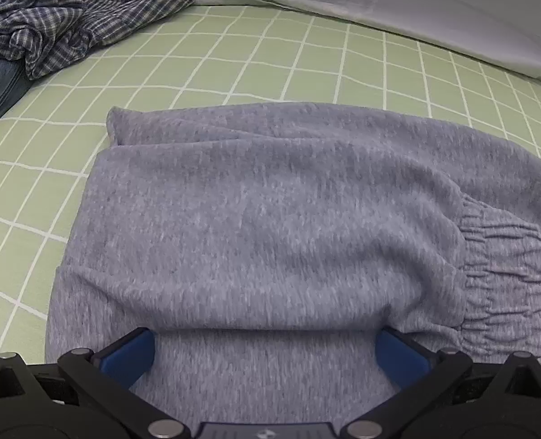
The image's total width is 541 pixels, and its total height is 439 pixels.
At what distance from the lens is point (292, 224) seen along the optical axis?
149 millimetres

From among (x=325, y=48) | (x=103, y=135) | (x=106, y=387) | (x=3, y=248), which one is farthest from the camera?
(x=325, y=48)

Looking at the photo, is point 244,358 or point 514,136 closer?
point 244,358

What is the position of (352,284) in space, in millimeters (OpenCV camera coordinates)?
(33, 26, 131)

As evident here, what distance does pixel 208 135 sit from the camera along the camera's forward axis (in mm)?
183

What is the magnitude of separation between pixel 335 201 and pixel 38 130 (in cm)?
23.7

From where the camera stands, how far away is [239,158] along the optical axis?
0.554ft

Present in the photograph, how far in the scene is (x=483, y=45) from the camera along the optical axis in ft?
0.919

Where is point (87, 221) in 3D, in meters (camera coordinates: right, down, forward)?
(-0.096, 0.000, 0.156)

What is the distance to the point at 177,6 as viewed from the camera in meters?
0.293

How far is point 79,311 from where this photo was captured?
13.1 centimetres

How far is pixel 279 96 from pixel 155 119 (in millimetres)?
90

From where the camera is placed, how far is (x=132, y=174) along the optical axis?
0.567 feet

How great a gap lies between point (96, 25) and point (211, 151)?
229 millimetres

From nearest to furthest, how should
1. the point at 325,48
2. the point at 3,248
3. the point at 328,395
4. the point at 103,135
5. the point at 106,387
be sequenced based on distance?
the point at 106,387, the point at 328,395, the point at 3,248, the point at 103,135, the point at 325,48

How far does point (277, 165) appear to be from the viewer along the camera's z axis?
0.165 meters

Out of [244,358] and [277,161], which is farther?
[277,161]

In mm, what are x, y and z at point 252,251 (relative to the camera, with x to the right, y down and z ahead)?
(-8, 14, 146)

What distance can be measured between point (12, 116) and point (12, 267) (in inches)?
6.51

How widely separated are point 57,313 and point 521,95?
0.434 m

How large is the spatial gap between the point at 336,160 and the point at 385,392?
0.110m

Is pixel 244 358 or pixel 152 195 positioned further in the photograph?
pixel 152 195

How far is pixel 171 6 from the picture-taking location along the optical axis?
0.289m
